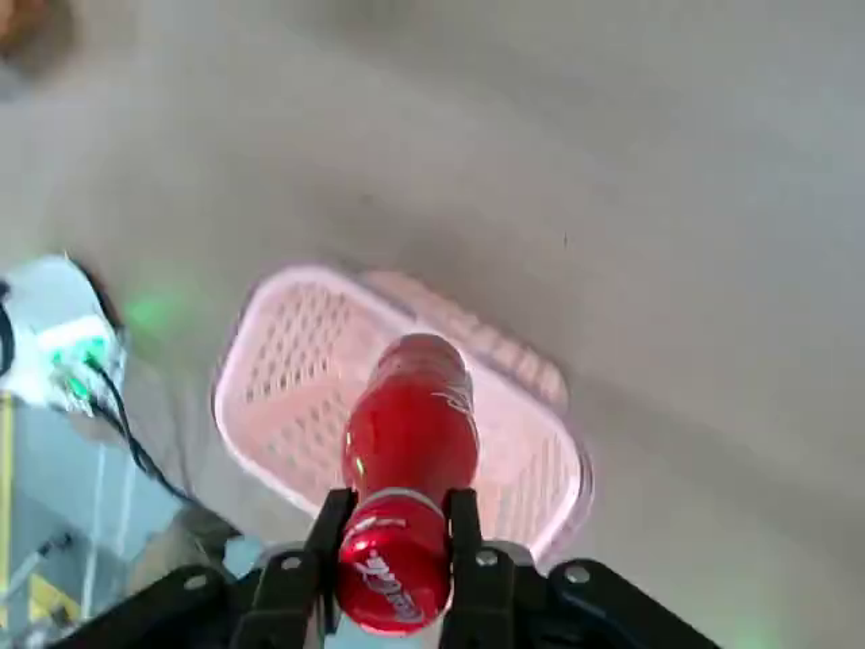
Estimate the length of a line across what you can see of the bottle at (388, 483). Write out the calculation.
Real size ≈ 3.8 cm
Edge pixels: (345, 482), (468, 486)
Apparent size = √((468 - 345)² + (486 - 482)²) = 123 px
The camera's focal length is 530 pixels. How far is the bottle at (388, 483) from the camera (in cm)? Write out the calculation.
Distance = focal length × real size / apparent size = 530 × 3.8 / 123 = 16.4 cm
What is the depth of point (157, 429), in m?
0.745
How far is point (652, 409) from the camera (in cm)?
49.4
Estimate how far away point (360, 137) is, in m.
0.520
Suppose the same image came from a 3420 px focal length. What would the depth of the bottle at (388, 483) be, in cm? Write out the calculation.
Distance = focal length × real size / apparent size = 3420 × 3.8 / 123 = 105.7 cm
